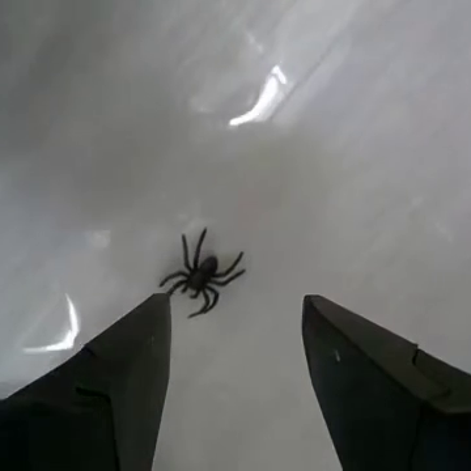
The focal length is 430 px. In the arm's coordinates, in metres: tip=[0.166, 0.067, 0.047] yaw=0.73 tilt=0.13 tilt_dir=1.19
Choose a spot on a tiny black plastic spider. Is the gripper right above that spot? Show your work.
Tiny black plastic spider: at (203, 276)
Spot straight below the gripper: (210, 249)
Gap right in the picture: about -0.003 m
Gap up in the picture: about -0.011 m
Picture right, in the arm's axes = (cos(yaw), sin(yaw)) = (cos(0.73), sin(0.73)) = (0.745, 0.667)
Picture up, in the arm's axes = (-sin(yaw), cos(yaw)) = (-0.667, 0.745)
Move = gap right * picture right + gap up * picture up = -0.003 * (0.745, 0.667) + (-0.011) * (-0.667, 0.745) = (0.005, -0.010) m
Goal = tip + move = (0.166, 0.067) + (0.005, -0.010) = (0.171, 0.057) m
Length of the move = sqrt(0.005^2 + (-0.010)^2) = 0.011 m
Lined up (within 0.02 m)? 0.011 < 0.02, so yes
